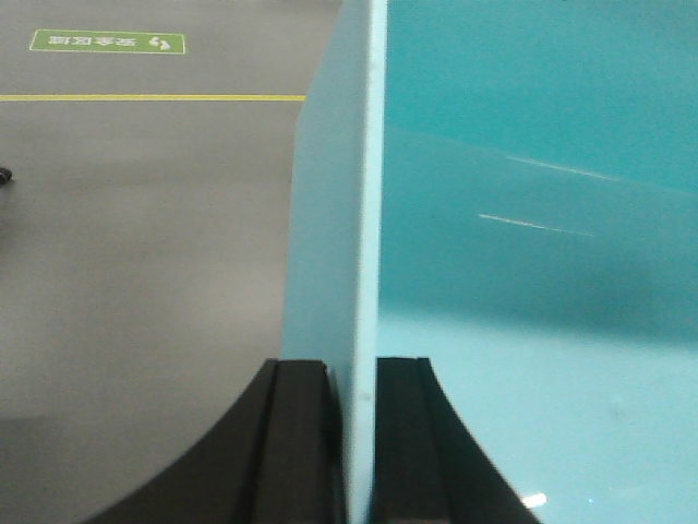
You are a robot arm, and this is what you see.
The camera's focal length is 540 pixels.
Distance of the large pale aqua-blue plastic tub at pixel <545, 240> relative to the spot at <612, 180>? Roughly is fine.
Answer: About 5 centimeters, straight-line.
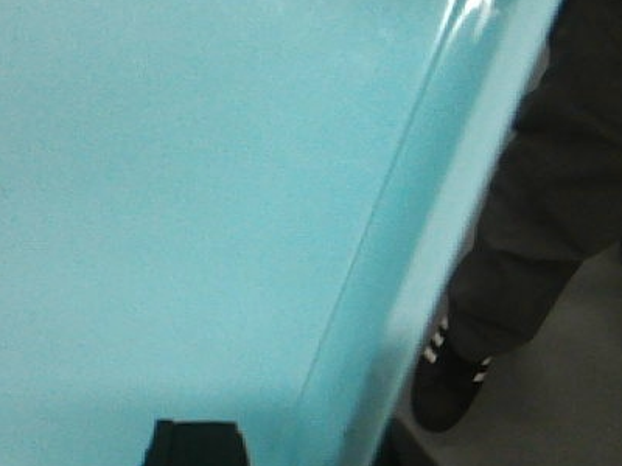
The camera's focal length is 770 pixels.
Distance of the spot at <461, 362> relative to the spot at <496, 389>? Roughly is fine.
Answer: About 9 centimeters, straight-line.
